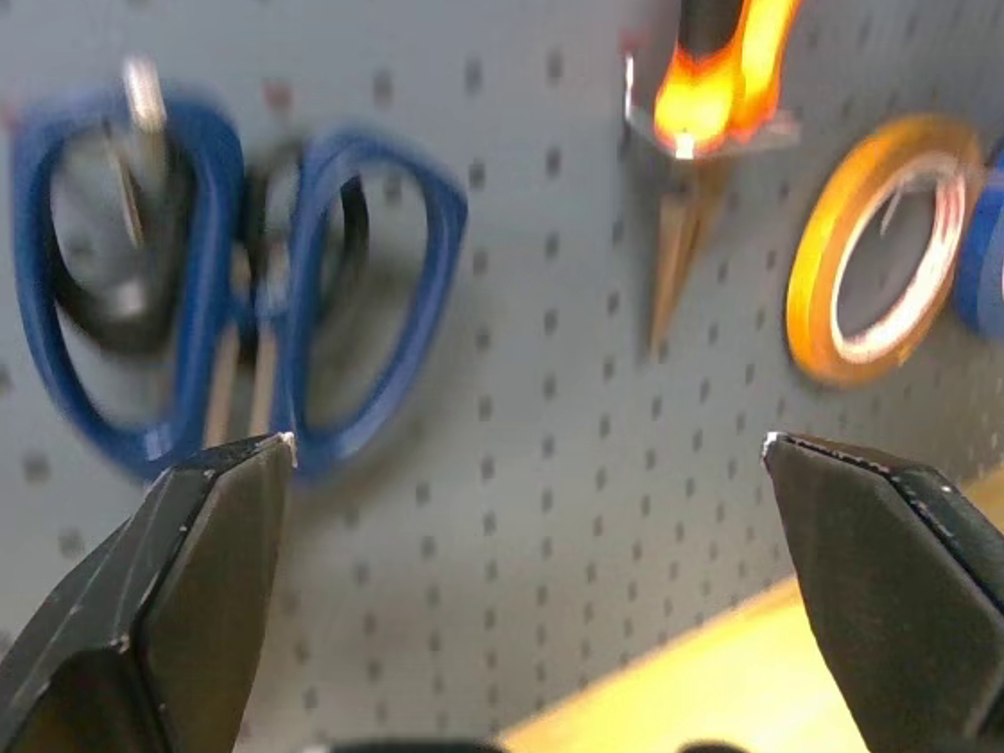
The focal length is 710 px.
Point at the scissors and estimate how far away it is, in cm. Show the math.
Position in the image: (189, 307)
Endpoints: (17, 283), (450, 283)
Apparent size = 450 − 17 = 433 px
Real size ≈ 8.2 cm
Depth = focal length × real size / apparent size = 710 × 8.2 / 433 = 13.4 cm
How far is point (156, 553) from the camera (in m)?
0.069
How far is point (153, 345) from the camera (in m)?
0.143
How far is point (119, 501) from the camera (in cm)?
18.3
